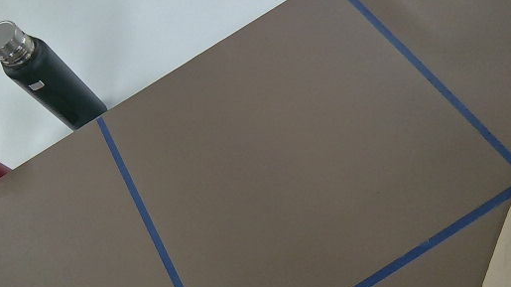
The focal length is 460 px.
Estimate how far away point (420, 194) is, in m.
0.530
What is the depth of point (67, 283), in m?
0.584
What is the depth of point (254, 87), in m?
0.637
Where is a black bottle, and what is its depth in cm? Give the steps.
Position in the image: (41, 75)
Endpoints: (26, 91), (59, 58)
Span in the image = √((59 - 26)² + (91 - 58)²) = 47 px
Actual span ≈ 6.5 cm
Depth = focal length · actual span / span in the image = 460 · 6.5 / 47 = 63.6 cm
